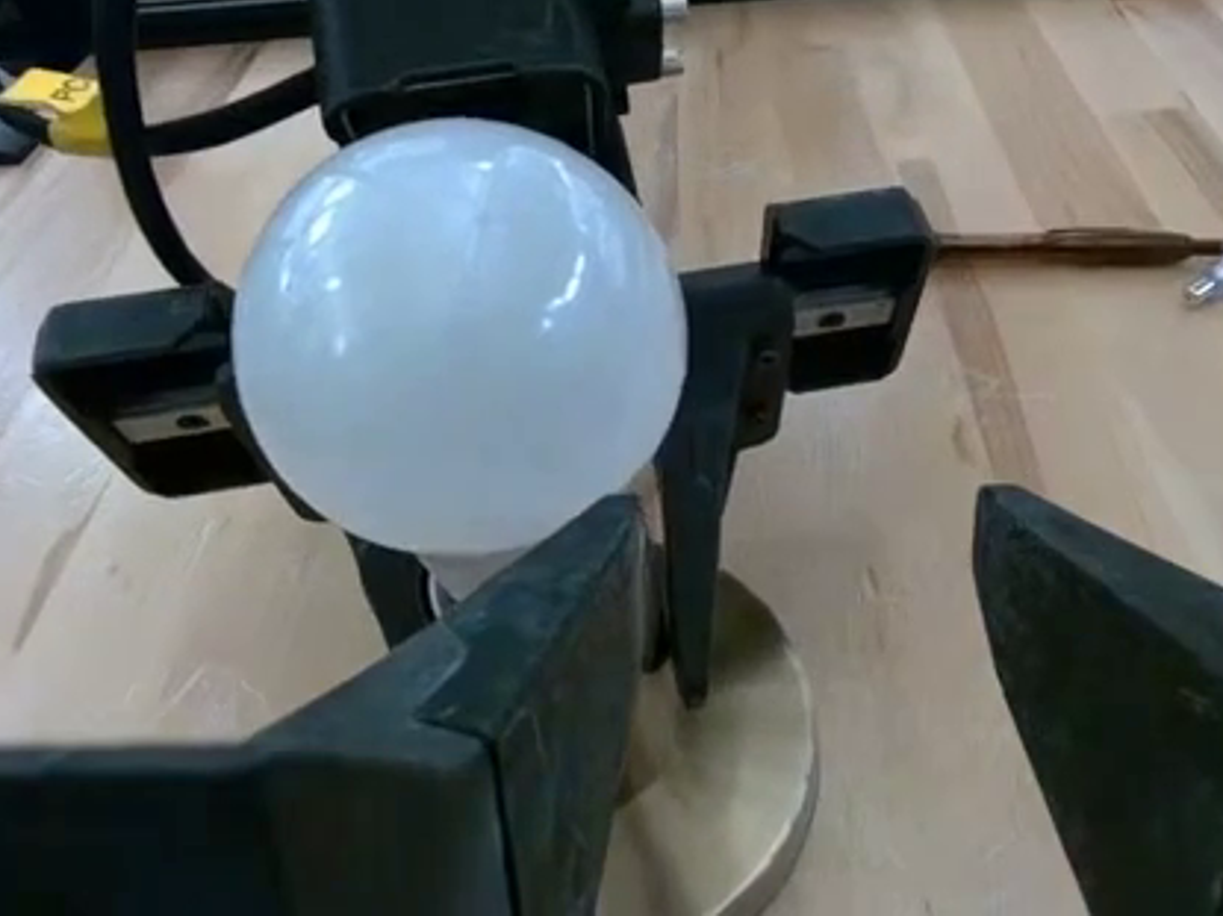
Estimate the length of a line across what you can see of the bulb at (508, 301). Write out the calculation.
Real size ≈ 5.8 cm
Edges: (268, 455), (643, 216)
Size in the image = √((643 − 268)² + (455 − 216)²) = 445 px
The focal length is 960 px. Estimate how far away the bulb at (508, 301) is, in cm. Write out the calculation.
Depth = focal length × real size / size in the image = 960 × 5.8 / 445 = 12.5 cm
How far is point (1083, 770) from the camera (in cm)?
8.1
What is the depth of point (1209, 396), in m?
0.284
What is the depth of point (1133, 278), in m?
0.323
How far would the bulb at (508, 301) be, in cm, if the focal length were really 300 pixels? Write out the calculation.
Depth = focal length × real size / size in the image = 300 × 5.8 / 445 = 3.9 cm
